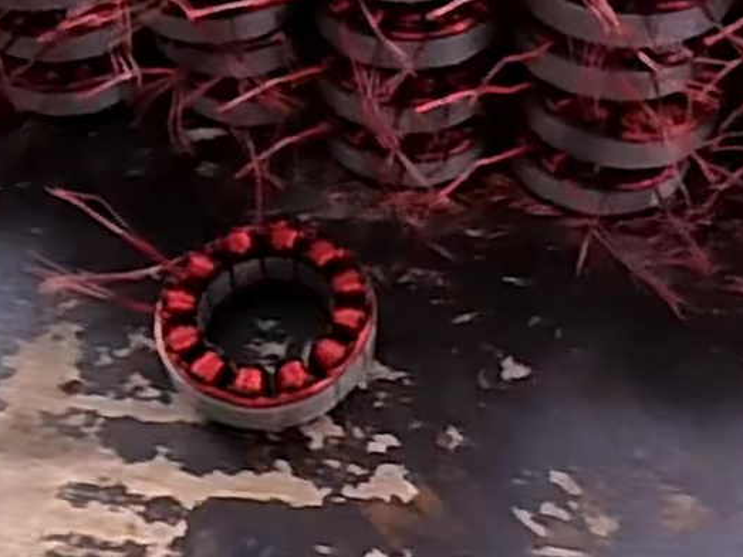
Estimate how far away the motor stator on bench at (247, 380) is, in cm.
41.7
